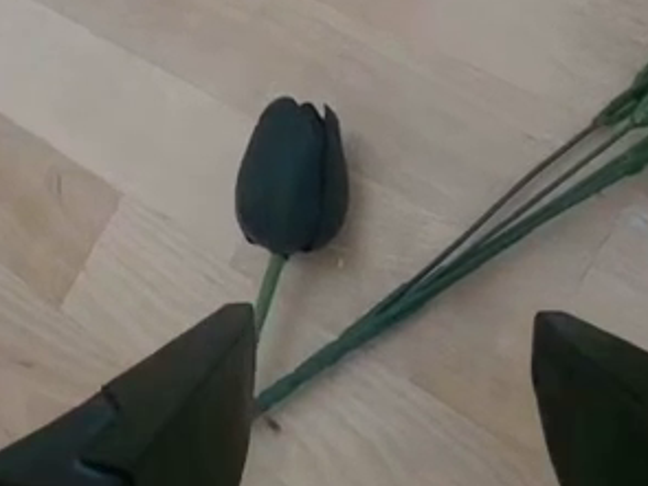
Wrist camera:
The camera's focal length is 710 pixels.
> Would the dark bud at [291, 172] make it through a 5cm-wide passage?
yes
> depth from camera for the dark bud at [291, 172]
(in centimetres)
The depth is 20.5cm.
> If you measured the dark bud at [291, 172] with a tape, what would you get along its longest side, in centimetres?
4.5cm or so.
